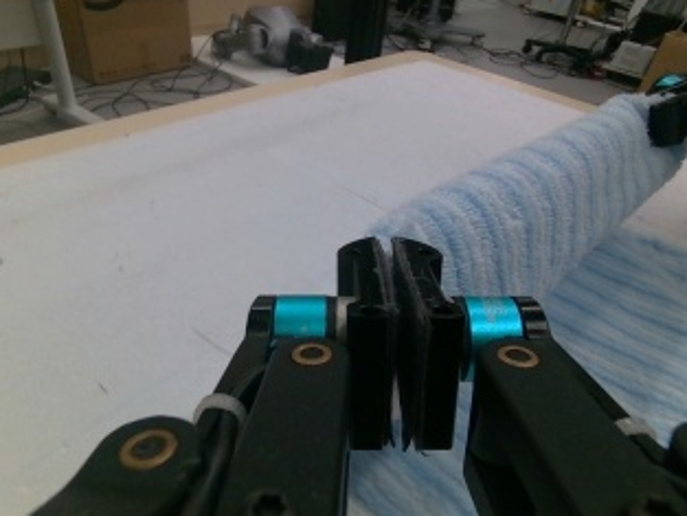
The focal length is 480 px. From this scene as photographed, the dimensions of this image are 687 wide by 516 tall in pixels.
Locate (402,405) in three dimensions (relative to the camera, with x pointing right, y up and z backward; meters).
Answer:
(0.011, -0.027, -0.088)

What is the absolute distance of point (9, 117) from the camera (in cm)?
168.1

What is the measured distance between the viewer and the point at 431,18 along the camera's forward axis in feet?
11.025

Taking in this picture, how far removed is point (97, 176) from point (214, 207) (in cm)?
8.0

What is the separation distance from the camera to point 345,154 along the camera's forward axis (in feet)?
1.169

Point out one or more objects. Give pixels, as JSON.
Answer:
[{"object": "raised towel", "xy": [519, 207]}]

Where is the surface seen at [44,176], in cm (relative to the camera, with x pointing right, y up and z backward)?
(-18.4, 5.0, -28.7)

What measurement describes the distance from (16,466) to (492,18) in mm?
4488

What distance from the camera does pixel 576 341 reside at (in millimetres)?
224

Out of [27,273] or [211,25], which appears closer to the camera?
[27,273]

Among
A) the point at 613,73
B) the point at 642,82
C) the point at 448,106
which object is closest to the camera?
the point at 448,106

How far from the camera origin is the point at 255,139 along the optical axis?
35.9 cm

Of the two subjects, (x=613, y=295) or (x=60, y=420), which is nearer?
(x=60, y=420)

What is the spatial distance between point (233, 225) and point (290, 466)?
0.747ft

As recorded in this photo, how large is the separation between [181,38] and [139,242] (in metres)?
2.264

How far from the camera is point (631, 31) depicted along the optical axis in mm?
3114

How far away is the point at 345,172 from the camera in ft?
1.098

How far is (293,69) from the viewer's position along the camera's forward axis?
230.1 cm
